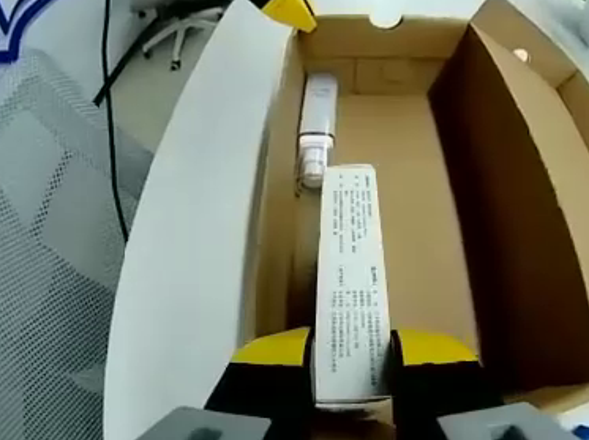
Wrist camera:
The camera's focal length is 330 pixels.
- the depth at the spot at column 326, row 136, in centimeters? No need to be exact. Just the number.
= 25
- What's the distance to the spot at column 373, row 290 from the camera position, in centimeters? No need to be exact. Just the number.
= 12
- How much is the distance from the spot at column 326, row 136 to the spot at column 525, row 283, in centimeters? No need to be exact. Just the number.
= 18
- the spot at column 232, row 196 further from lens than the spot at column 280, row 156
= Yes
- Not the pixel distance, the real one: how far is the spot at column 232, row 196 from the spot at column 512, row 314, in centimeters? No need to be exact. Just the number.
= 22
- Depth of the spot at column 566, row 65 from the viewer, in centimeters? No need to be exact. Just the number.
= 23
- distance camera the spot at column 525, row 283
(in centimeters) No need to be exact. Just the number.
= 16
- Report the point-to-point distance between the spot at column 373, row 290 and the spot at column 566, row 65. (in centimeters) No need to be exact. Just the number.
= 33
